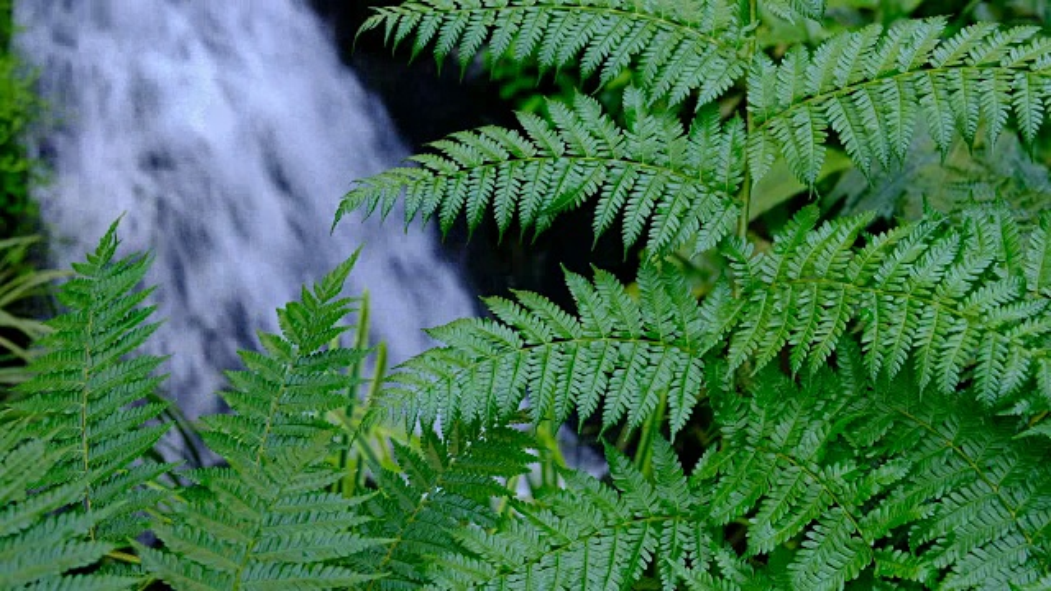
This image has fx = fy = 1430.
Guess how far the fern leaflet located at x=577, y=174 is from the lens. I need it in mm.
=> About 823 mm.
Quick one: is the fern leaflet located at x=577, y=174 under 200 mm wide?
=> Yes.
